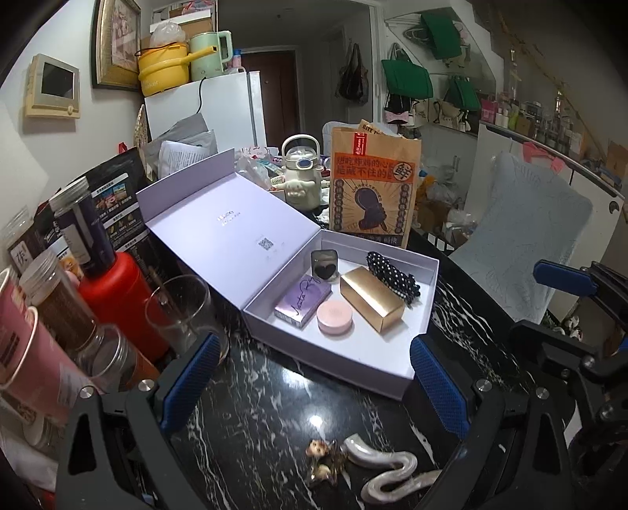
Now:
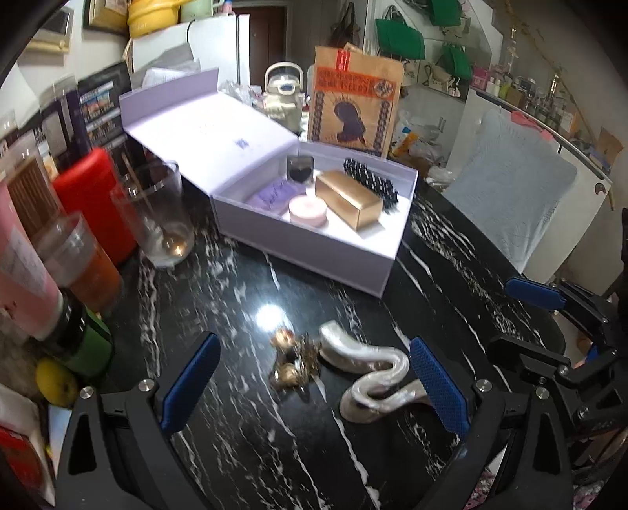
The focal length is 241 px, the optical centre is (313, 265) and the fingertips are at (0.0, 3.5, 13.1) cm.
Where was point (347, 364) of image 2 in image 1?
[367, 465]
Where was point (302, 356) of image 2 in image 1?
[332, 460]
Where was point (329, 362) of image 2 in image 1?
[354, 462]
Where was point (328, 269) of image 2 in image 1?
[354, 379]
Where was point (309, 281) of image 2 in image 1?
[337, 389]
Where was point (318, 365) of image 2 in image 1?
[345, 463]
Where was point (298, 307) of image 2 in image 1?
[328, 414]
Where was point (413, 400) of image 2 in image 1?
[419, 489]
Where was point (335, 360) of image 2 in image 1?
[358, 462]
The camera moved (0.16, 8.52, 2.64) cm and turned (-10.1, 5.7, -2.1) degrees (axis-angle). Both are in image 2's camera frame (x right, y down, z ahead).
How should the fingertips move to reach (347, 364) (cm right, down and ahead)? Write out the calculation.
Same point in image 1: (367, 465)
Lens distortion: too large to triangulate
Depth by eye ≈ 18.8 cm
Right of the camera ≈ 2.9 cm
Down from the camera ≈ 8.3 cm
Offset = (right, down, depth) - fingertips = (2.9, 8.3, 18.8) - (0.0, 3.5, 13.1) = (2.9, 4.8, 5.7) cm
Between the fingers? no
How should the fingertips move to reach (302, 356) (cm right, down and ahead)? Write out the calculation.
Same point in image 1: (332, 460)
Lens distortion: too large to triangulate
Depth by eye ≈ 18.7 cm
Right of the camera ≈ -0.9 cm
Down from the camera ≈ 7.4 cm
Offset = (right, down, depth) - fingertips = (-0.9, 7.4, 18.7) - (0.0, 3.5, 13.1) = (-0.9, 3.9, 5.6) cm
Between the fingers? no
